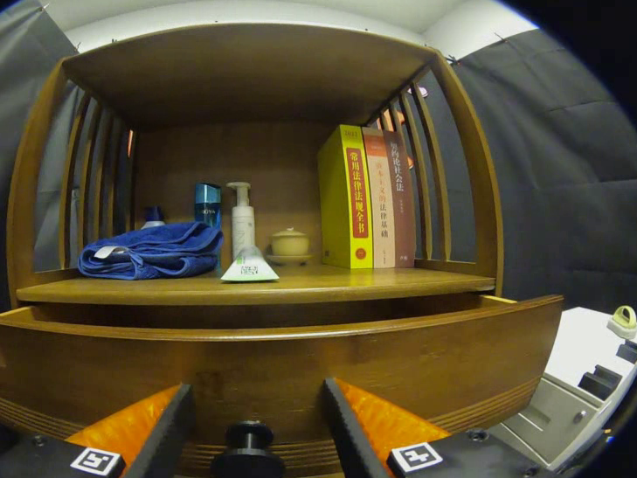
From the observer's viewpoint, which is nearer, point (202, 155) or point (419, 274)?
point (419, 274)

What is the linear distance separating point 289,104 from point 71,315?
1.936 ft

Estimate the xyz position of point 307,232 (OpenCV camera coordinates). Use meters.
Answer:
(-0.024, -0.018, 0.624)

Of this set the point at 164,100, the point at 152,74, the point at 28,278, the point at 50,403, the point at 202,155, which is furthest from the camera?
the point at 202,155

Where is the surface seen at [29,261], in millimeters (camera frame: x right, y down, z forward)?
(-347, 15, 214)

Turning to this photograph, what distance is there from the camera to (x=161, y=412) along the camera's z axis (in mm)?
92

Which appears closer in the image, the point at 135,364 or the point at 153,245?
the point at 135,364

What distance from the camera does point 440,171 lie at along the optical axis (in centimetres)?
41.2

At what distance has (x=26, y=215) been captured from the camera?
21.2 cm

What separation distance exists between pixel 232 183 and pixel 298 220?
16.8 centimetres

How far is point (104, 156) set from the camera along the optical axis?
16.42 inches

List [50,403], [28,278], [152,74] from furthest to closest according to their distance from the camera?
[152,74] → [28,278] → [50,403]

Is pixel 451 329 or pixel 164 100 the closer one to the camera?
pixel 451 329

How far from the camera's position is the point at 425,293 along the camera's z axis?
0.271 metres

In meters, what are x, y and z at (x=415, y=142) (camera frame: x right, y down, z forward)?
(0.181, -0.203, 0.472)

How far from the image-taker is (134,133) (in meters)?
0.551

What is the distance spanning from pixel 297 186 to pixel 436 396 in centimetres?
55.3

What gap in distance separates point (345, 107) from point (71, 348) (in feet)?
2.188

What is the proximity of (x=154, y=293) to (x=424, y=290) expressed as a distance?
10.32 inches

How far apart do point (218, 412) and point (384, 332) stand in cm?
11.2

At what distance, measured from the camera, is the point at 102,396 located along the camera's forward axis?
0.373ft

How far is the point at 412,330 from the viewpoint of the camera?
0.160m

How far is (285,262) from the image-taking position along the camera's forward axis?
1.759ft
